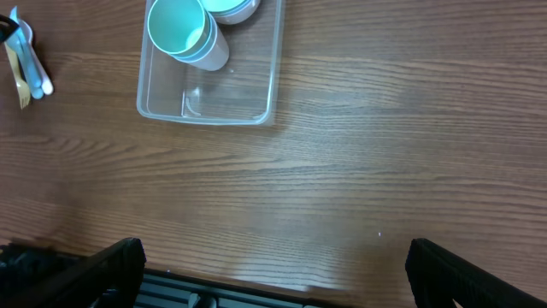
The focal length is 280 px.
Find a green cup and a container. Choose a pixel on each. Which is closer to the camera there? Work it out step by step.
Green cup: at (177, 22), depth: about 36.9 cm
Container: at (191, 95), depth: about 46.3 cm
Depths: 36.9 < 46.3
Closer to the camera: green cup
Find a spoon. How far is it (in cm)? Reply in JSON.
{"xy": [27, 30], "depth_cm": 52.5}
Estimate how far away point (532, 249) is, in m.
0.361
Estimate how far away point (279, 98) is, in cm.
43.5
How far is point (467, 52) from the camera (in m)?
0.387
